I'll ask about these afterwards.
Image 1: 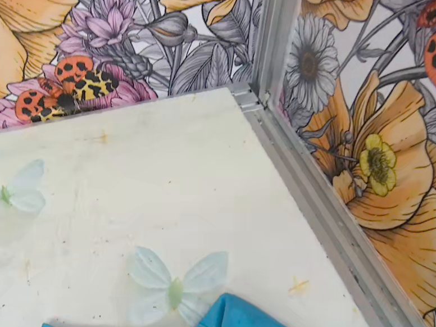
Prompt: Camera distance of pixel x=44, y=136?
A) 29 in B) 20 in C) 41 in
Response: B

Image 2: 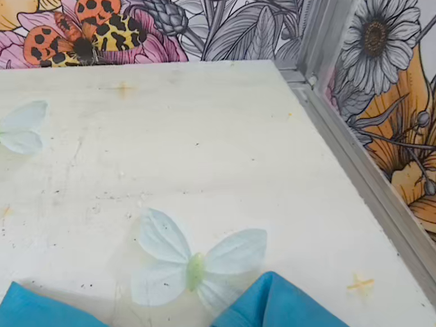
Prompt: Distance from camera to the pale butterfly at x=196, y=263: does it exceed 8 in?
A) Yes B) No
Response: A

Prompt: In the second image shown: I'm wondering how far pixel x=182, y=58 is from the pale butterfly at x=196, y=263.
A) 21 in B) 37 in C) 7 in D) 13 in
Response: D

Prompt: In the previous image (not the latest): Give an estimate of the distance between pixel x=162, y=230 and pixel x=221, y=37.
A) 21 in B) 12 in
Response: B

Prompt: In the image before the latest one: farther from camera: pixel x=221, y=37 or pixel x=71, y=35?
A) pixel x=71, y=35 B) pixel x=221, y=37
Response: B

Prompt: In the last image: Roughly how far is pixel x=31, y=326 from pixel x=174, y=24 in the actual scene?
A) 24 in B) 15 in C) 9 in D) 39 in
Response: B

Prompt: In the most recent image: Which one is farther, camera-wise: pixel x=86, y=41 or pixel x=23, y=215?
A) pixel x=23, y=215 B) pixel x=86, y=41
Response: B

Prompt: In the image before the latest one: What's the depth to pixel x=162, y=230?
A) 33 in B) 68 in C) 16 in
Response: C

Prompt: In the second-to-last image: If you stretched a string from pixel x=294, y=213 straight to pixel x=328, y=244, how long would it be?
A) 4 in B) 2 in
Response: B

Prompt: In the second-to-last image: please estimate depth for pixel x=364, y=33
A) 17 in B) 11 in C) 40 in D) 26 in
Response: A

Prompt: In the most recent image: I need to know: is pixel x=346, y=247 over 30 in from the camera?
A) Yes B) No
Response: B

